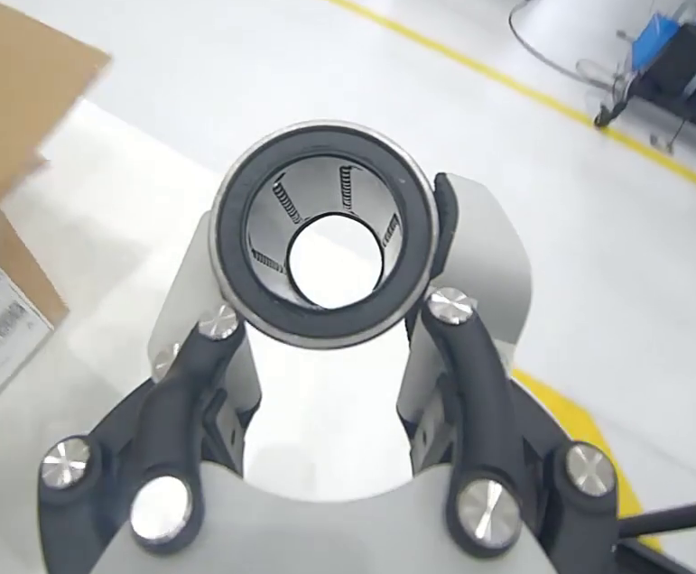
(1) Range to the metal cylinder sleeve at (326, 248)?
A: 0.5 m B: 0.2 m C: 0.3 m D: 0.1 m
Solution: A
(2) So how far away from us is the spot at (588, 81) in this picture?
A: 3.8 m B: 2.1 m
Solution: B
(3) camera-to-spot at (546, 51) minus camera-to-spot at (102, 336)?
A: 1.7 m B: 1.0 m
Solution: A
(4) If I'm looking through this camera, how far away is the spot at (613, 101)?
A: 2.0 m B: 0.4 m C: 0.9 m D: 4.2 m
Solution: A
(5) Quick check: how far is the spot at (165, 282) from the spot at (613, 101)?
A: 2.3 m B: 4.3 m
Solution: A
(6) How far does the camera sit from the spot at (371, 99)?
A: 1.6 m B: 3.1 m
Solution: A
